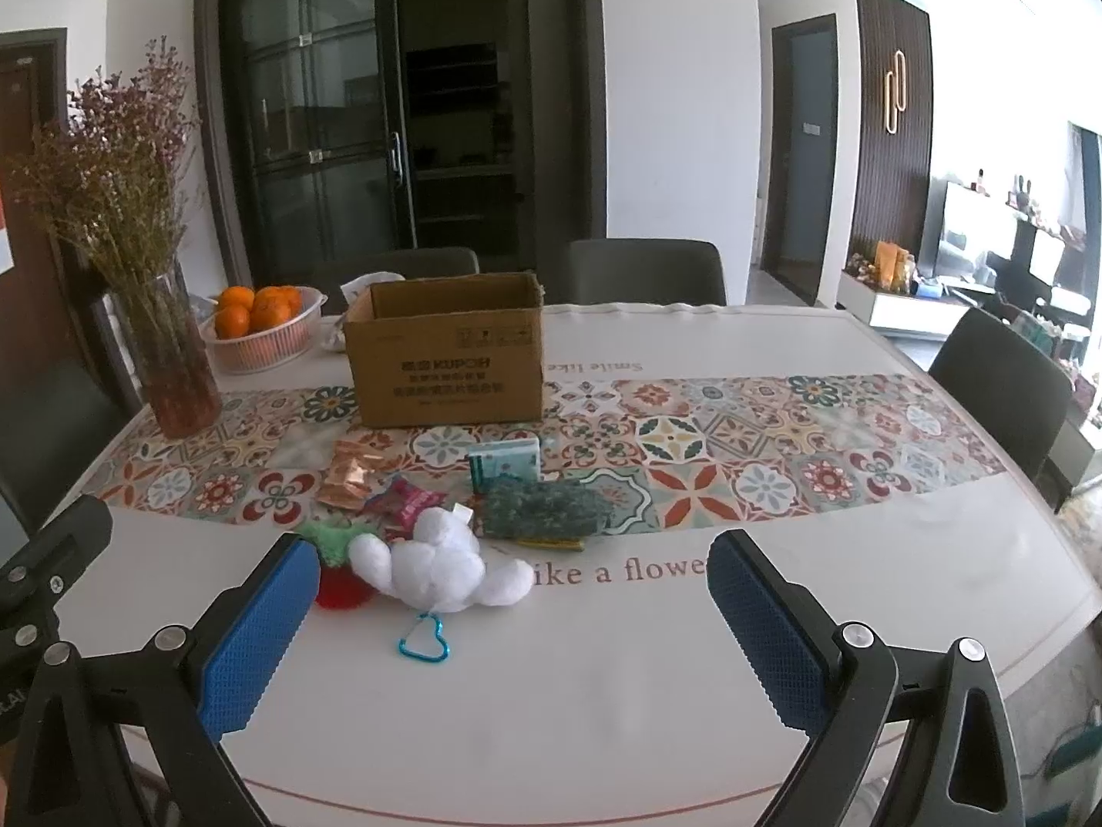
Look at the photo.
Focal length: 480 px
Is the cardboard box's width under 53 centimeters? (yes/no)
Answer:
Yes.
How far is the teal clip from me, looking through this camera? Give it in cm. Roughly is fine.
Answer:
34 centimeters.
